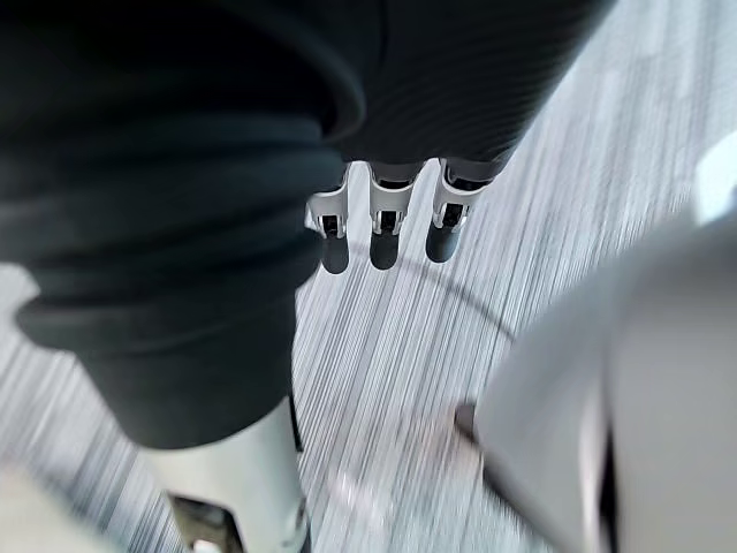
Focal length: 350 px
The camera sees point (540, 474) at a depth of 166 millimetres.
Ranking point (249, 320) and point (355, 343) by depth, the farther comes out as point (355, 343).
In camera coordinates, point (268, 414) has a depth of 72 millimetres.
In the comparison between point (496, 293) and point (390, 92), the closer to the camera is point (390, 92).
